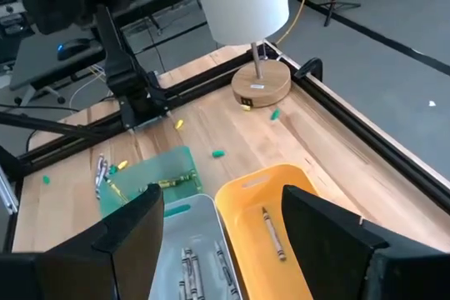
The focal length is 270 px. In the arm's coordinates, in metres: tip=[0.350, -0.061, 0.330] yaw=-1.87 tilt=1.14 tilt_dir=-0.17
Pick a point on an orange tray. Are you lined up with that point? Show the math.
Orange tray: pixel (273, 277)
Going straight down, the gripper lands: below the picture
Error right in the picture ≈ 0.002 m
Error up in the picture ≈ 0.074 m
Picture right, in the arm's axes = (cos(yaw), sin(yaw)) = (cos(-1.87), sin(-1.87)) = (-0.295, -0.956)
Picture up, in the arm's axes = (-sin(yaw), cos(yaw)) = (0.956, -0.295)
Move = error right · picture right + error up · picture up = 0.002 · (-0.295, -0.956) + 0.074 · (0.956, -0.295) = (0.070, -0.024) m
New position = tip + move = (0.350, -0.061) + (0.070, -0.024) = (0.420, -0.085) m
Length of the move = √(0.070² + (-0.024)²) = 0.074 m
Lined up (within 0.02 m)? 0.074 ≥ 0.02, so no
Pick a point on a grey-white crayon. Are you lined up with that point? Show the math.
Grey-white crayon: pixel (281, 252)
Going straight down, the gripper lands: below the picture
Error right in the picture ≈ 0.020 m
Error up in the picture ≈ 0.108 m
Picture right, in the arm's axes = (cos(yaw), sin(yaw)) = (cos(-1.87), sin(-1.87)) = (-0.295, -0.956)
Picture up, in the arm's axes = (-sin(yaw), cos(yaw)) = (0.956, -0.295)
Move = error right · picture right + error up · picture up = 0.020 · (-0.295, -0.956) + 0.108 · (0.956, -0.295) = (0.097, -0.051) m
New position = tip + move = (0.350, -0.061) + (0.097, -0.051) = (0.447, -0.112) m
Length of the move = √(0.097² + (-0.051)²) = 0.110 m
Lined up (within 0.02 m)? 0.110 ≥ 0.02, so no
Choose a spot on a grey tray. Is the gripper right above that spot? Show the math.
Grey tray: pixel (192, 223)
Going straight down, the gripper lands: below the picture
Error right in the picture ≈ -0.118 m
Error up in the picture ≈ 0.169 m
Picture right, in the arm's axes = (cos(yaw), sin(yaw)) = (cos(-1.87), sin(-1.87)) = (-0.295, -0.956)
Picture up, in the arm's axes = (-sin(yaw), cos(yaw)) = (0.956, -0.295)
Move = error right · picture right + error up · picture up = -0.118 · (-0.295, -0.956) + 0.169 · (0.956, -0.295) = (0.196, 0.063) m
New position = tip + move = (0.350, -0.061) + (0.196, 0.063) = (0.546, 0.002) m
Length of the move = √(0.196² + 0.063²) = 0.206 m
Lined up (within 0.02 m)? 0.206 ≥ 0.02, so no
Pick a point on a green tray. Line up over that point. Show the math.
Green tray: pixel (172, 165)
Going straight down, the gripper lands: below the picture
Error right in the picture ≈ -0.157 m
Error up in the picture ≈ 0.292 m
Picture right, in the arm's axes = (cos(yaw), sin(yaw)) = (cos(-1.87), sin(-1.87)) = (-0.295, -0.956)
Picture up, in the arm's axes = (-sin(yaw), cos(yaw)) = (0.956, -0.295)
Move = error right · picture right + error up · picture up = -0.157 · (-0.295, -0.956) + 0.292 · (0.956, -0.295) = (0.325, 0.064) m
New position = tip + move = (0.350, -0.061) + (0.325, 0.064) = (0.675, 0.003) m
Length of the move = √(0.325² + 0.064²) = 0.331 m
Lined up before the move (within 0.02 m)? 0.331 ≥ 0.02, so no
